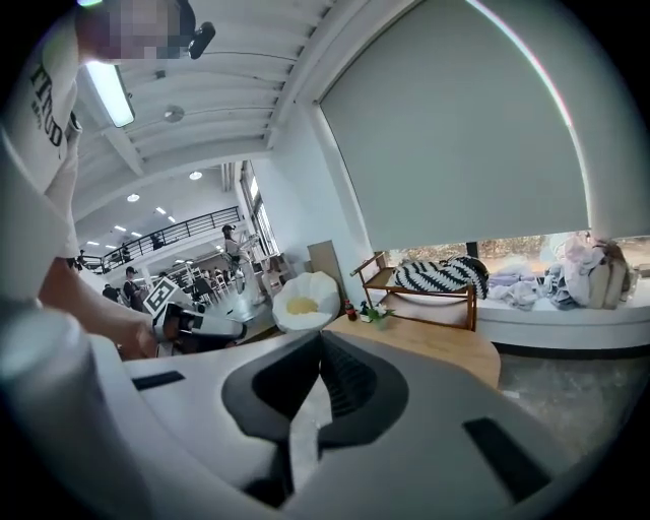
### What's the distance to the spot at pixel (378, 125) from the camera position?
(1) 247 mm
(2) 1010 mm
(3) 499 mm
2

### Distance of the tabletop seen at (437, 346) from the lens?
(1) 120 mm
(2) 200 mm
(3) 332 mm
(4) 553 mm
4

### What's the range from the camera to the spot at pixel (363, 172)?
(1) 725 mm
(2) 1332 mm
2

